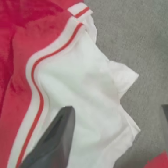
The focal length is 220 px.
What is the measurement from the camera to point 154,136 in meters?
0.224

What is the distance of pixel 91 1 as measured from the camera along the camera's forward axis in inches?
10.66

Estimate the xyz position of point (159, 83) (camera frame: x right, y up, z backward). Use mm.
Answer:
(91, 1, -249)

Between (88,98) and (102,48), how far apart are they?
94 mm

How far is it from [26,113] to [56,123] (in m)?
0.076

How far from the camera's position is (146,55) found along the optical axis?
0.259 meters

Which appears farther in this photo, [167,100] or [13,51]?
[167,100]

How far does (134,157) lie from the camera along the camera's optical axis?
0.690 ft

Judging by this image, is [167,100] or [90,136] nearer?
[90,136]

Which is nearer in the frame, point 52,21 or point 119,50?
point 52,21

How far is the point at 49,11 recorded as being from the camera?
184 millimetres

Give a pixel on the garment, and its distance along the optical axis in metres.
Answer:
[29,25], 0.192 metres

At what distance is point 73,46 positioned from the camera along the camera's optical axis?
172 millimetres

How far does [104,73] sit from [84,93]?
2.2 centimetres

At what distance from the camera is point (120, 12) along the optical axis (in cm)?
27.4

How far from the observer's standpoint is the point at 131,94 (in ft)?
0.766

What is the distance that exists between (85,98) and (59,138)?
8.4cm

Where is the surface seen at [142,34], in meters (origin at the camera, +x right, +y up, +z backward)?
(0.074, 0.063, -0.269)
